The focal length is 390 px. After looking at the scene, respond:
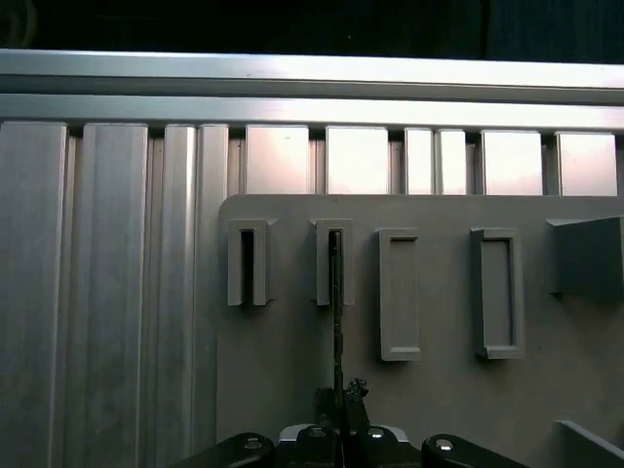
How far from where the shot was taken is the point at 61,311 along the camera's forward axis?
17.9cm

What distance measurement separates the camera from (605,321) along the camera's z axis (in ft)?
0.606

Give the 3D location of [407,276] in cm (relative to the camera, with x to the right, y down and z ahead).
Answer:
(4.3, 1.7, 17.3)

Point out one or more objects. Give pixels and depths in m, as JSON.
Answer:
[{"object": "grey fixture plate", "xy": [284, 391], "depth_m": 0.177}, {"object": "slotted holder block", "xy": [322, 274], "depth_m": 0.169}]

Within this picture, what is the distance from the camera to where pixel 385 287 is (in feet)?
0.557

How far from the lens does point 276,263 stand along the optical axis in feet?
0.590

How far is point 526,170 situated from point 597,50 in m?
1.237

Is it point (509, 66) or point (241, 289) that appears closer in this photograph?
point (241, 289)

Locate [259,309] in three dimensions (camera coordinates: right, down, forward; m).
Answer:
(-0.023, 0.032, 0.179)

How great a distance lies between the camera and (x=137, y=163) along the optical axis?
18.6 cm

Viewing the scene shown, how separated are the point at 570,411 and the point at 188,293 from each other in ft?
0.621

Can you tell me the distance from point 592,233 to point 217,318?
167 mm

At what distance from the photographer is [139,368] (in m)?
0.180

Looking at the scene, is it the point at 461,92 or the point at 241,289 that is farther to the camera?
the point at 461,92

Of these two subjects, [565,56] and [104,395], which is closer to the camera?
[104,395]

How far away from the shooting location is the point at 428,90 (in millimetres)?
195

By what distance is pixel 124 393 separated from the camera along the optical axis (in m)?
0.179

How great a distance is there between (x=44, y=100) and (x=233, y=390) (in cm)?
16.5
